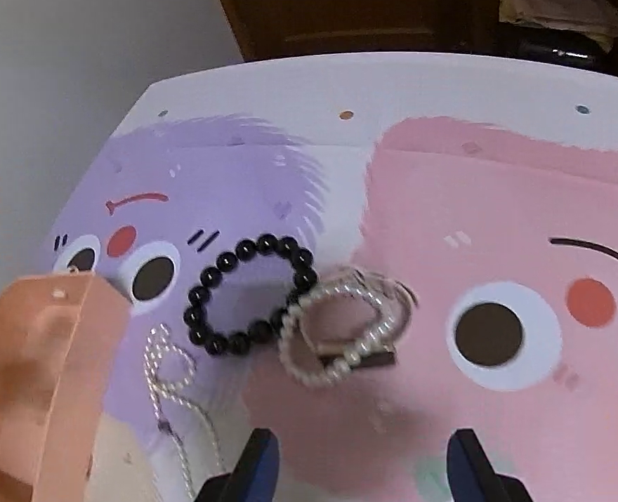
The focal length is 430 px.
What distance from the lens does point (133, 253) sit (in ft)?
1.116

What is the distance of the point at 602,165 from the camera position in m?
0.270

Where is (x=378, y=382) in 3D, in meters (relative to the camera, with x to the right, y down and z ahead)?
(0.037, 0.071, 0.224)

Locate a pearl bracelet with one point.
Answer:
[344, 335]

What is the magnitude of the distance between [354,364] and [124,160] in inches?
13.95

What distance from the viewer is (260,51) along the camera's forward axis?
4.982ft

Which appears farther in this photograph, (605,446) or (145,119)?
(145,119)

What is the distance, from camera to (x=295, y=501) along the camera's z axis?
0.197 metres

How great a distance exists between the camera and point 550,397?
191 mm

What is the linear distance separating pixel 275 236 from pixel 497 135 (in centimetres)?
18.9

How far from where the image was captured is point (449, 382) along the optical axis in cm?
21.3

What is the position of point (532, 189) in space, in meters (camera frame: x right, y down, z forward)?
(0.154, -0.049, 0.272)

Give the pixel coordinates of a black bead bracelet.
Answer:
[249, 297]

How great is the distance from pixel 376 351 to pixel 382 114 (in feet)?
0.736

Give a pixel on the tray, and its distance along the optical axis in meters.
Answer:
(38, 392), 0.287 meters

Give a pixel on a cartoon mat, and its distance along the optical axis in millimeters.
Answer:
(572, 195), 261 millimeters

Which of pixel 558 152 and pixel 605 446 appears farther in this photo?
pixel 558 152

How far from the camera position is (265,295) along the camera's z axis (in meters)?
0.277

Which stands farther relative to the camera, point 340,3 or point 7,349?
point 340,3

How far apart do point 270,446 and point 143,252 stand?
10.66 inches

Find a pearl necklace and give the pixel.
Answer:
(172, 385)

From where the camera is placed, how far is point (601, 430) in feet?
0.564
